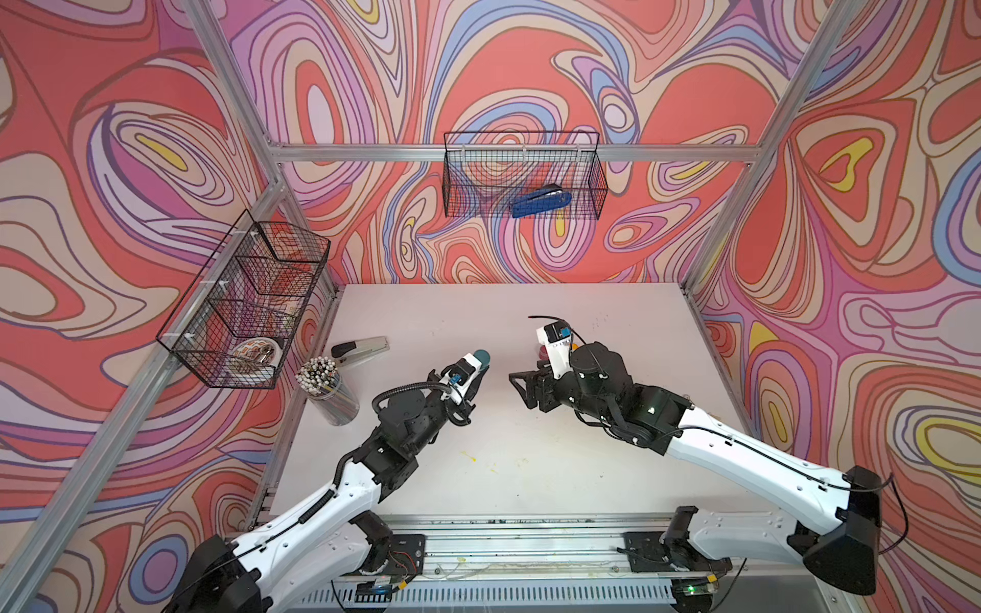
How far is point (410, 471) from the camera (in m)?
0.589
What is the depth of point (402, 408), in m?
0.558
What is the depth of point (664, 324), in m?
1.133
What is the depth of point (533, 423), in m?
0.933
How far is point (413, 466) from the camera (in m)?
0.587
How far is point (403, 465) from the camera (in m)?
0.580
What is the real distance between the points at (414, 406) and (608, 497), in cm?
52.8
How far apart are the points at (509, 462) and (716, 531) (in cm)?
42.1
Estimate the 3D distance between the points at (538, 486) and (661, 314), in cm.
65.3
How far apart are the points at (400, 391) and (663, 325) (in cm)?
90.2
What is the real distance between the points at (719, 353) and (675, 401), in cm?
73.7
